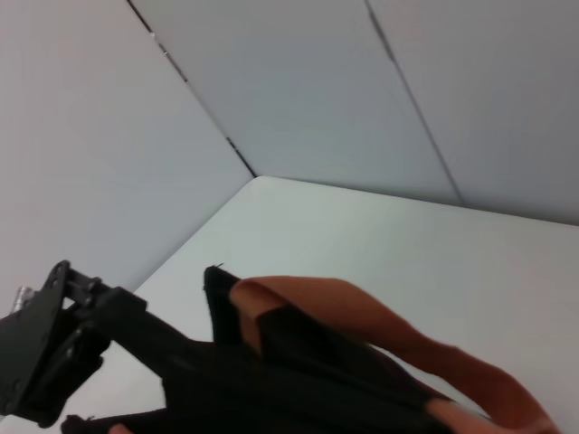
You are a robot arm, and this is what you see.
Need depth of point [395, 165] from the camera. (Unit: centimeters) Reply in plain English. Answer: Roughly 58.2 centimetres from the viewpoint.
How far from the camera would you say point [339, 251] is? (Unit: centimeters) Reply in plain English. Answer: About 59.4 centimetres from the camera.
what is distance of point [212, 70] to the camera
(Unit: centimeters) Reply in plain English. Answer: About 71.8 centimetres.
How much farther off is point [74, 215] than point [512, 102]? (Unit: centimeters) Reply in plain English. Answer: by 34.6 centimetres
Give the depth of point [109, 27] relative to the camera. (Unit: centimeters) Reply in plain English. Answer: It's about 73.6 centimetres away.
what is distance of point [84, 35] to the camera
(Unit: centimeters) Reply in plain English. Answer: Around 72.0 centimetres.
